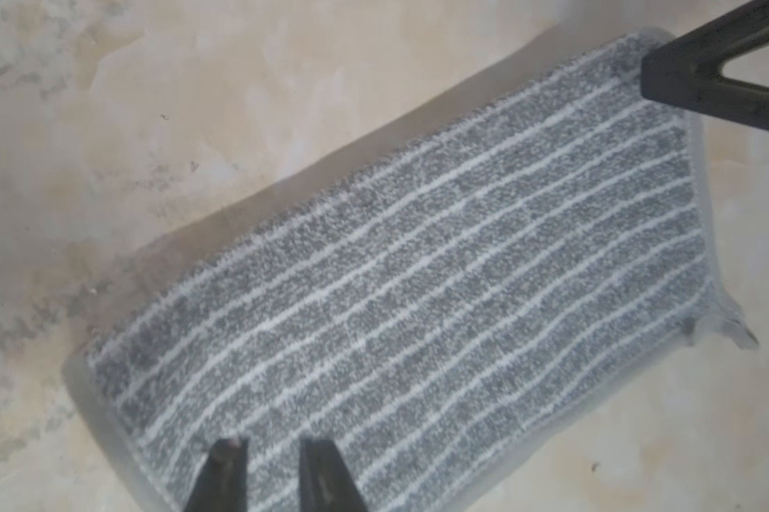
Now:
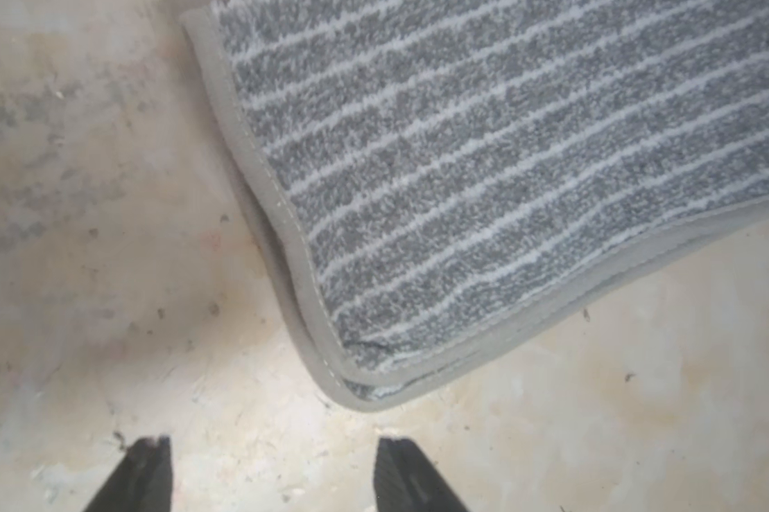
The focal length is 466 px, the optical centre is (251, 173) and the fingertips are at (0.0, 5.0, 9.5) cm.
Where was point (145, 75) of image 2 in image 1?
[164, 264]
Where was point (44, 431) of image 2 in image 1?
out of view
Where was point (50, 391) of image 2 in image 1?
out of view
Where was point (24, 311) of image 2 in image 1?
[73, 480]
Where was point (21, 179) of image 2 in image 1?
[65, 367]
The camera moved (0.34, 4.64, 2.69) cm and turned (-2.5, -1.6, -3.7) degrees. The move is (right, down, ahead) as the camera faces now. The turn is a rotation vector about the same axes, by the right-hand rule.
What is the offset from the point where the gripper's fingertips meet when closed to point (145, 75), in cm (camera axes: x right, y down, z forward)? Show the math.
Same point in image 1: (164, 264)
Lens distortion: small, but non-square pixels can throw off triangulation
Depth by eye ≈ 13.2 cm
Right of the camera ≈ -3.0 cm
Down from the camera ≈ -2.6 cm
Offset = (right, down, depth) − fingertips = (-3.0, -2.6, 13.2) − (0.0, 5.0, 9.5) = (-3.0, -7.6, 3.7) cm
Is that point where the fingertips would close? no
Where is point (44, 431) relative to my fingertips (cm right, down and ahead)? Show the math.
Same point in image 1: out of view, so can't triangulate
Depth by eye ≈ 12.8 cm
Right of the camera ≈ -5.7 cm
Down from the camera ≈ 6.7 cm
Offset = (right, down, depth) − fingertips = (-5.7, 6.7, 12.8) − (0.0, 5.0, 9.5) = (-5.7, 1.7, 3.3) cm
Is that point where the fingertips would close? no
